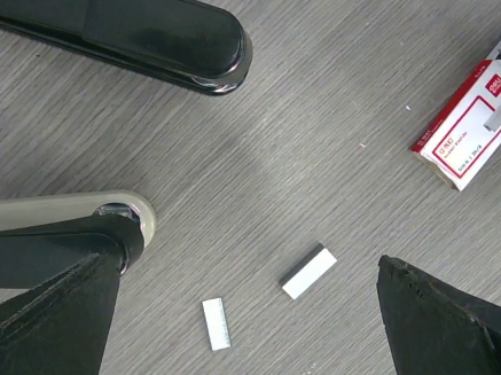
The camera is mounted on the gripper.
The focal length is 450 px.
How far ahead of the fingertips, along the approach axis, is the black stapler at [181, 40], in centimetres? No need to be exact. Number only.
8
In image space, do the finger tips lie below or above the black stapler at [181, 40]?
below
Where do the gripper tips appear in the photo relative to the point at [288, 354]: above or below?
above
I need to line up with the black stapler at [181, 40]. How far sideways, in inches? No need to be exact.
1 to the left
